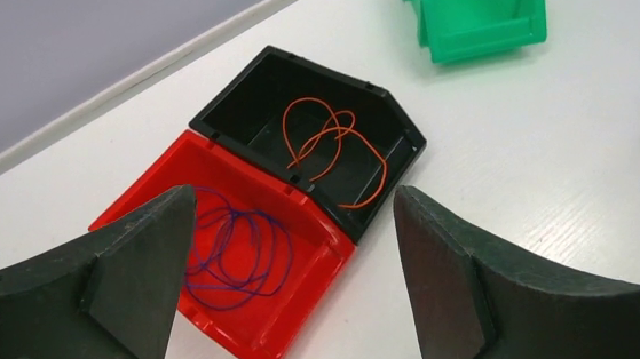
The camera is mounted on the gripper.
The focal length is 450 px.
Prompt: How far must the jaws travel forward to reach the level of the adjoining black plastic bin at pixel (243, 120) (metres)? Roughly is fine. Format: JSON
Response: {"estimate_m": 0.22}

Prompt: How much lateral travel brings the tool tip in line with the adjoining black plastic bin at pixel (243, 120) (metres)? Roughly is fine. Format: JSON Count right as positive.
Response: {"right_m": -0.06}

